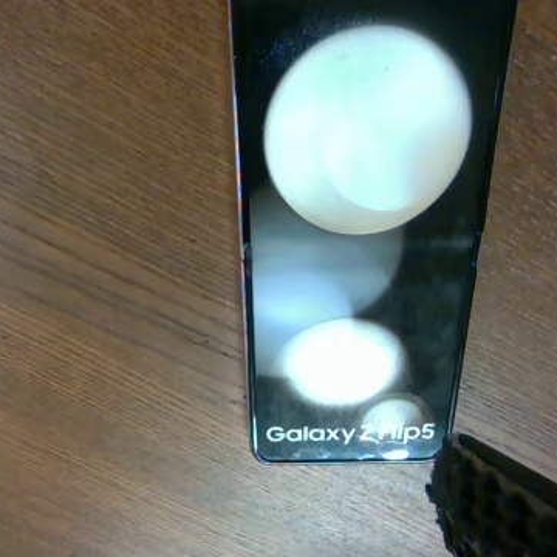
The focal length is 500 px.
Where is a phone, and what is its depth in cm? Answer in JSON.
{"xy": [369, 78], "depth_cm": 13.4}
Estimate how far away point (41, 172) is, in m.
0.158
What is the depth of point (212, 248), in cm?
16.4
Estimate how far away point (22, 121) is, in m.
0.152
